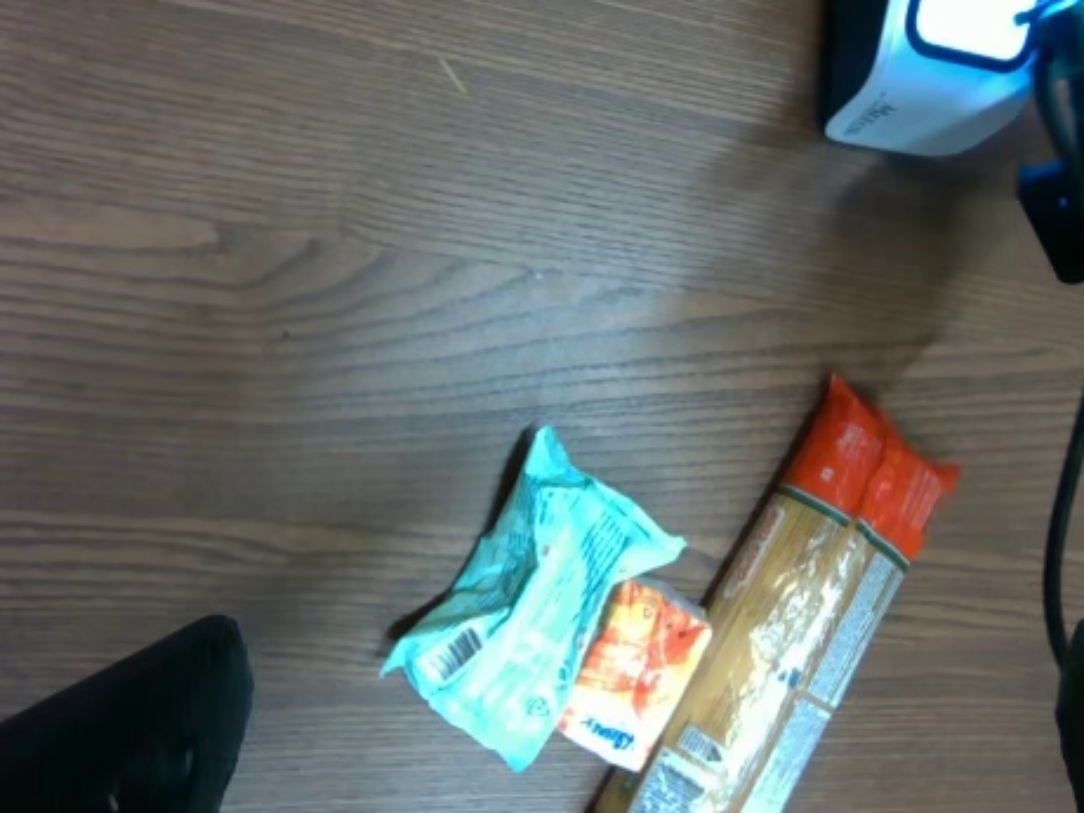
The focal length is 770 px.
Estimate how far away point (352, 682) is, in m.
0.333
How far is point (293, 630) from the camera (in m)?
0.326
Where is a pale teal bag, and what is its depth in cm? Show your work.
Position in the image: (488, 656)
Edge pixels: (448, 719), (611, 488)
Span in pixels = sqrt((611 - 448)**2 + (719 - 488)**2) = 283 px
Real span ~ 12.1 cm
Depth = focal length * real span / span in pixels = 770 * 12.1 / 283 = 32.9 cm
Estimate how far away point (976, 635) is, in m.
0.438
